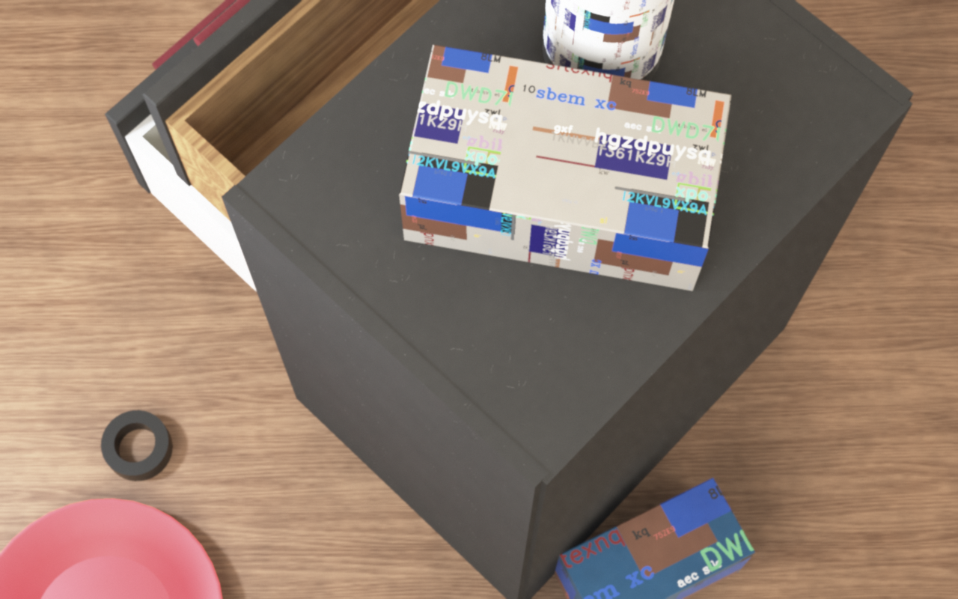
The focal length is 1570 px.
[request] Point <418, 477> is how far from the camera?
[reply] approximately 1095mm
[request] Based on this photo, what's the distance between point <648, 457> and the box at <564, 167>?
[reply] approximately 386mm
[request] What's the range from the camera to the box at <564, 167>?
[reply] approximately 823mm
